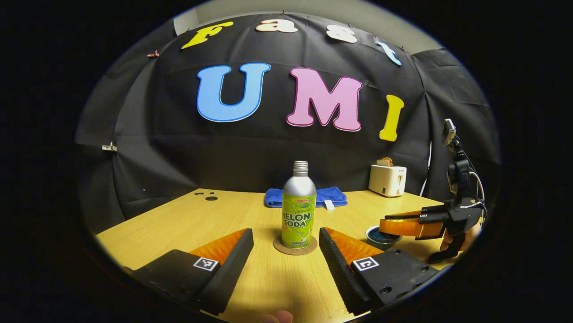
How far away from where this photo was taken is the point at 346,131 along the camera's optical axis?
574 millimetres

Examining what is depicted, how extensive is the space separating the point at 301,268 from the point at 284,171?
1.434 ft

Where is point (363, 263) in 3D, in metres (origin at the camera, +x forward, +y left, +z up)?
(0.062, -0.050, -0.073)

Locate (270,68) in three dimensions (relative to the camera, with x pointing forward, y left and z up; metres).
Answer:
(0.483, 0.070, 0.463)

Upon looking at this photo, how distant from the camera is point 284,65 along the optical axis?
487 millimetres

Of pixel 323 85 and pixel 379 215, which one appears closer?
pixel 379 215

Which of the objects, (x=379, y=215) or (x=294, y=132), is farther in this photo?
(x=294, y=132)

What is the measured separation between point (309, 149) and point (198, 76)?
64.2 centimetres

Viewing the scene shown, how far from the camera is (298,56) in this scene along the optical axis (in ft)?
1.58

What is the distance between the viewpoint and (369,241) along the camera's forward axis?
0.20 meters

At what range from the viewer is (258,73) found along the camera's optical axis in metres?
0.48

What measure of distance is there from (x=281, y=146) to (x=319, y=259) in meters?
0.46

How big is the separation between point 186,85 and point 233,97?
0.29m

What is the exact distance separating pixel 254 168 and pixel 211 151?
0.655 feet

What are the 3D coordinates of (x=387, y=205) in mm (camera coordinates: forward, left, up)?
(422, -383, -175)

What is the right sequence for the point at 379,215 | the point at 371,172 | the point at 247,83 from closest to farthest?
the point at 379,215
the point at 247,83
the point at 371,172

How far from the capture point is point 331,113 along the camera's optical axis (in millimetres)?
547

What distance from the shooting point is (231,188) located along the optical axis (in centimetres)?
57.8

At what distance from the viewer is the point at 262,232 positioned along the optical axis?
301 mm

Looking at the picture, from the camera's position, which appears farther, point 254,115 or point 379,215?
point 254,115

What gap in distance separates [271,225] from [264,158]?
0.31 metres

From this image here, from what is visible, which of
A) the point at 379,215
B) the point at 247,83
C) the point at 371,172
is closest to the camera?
the point at 379,215

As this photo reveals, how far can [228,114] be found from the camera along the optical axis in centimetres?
50.1
